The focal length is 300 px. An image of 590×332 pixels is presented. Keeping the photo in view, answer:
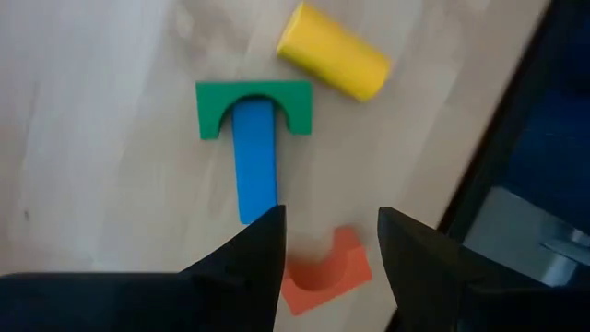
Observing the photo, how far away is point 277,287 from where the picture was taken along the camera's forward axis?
0.089 metres

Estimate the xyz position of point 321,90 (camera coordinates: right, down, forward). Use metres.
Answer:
(0.015, -0.051, 0.194)

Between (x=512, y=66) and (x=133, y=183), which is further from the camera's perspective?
(x=512, y=66)

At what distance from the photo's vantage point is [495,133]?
23.2cm

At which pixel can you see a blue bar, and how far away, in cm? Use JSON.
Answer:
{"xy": [253, 161], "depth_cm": 18.1}

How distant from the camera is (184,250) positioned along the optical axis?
0.655ft

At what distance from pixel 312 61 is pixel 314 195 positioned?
9.2cm

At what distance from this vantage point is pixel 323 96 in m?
0.196

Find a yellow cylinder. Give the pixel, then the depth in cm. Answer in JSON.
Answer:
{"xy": [334, 63], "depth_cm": 16.2}

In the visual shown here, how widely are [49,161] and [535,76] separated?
335 mm

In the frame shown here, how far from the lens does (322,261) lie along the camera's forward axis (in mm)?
228

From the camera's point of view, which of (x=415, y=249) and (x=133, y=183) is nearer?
(x=415, y=249)

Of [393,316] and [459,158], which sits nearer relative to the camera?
[459,158]

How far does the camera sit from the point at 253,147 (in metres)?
0.179

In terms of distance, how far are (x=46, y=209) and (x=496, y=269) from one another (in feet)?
0.716

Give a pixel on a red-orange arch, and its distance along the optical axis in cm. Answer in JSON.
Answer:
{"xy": [324, 271], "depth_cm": 21.8}

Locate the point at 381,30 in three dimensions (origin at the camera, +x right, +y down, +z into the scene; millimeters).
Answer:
(54, -90, 194)

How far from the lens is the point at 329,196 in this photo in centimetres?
21.6

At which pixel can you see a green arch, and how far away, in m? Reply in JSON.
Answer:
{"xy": [253, 88], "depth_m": 0.159}

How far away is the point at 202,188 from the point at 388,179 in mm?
134

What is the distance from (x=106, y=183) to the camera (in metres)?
0.176
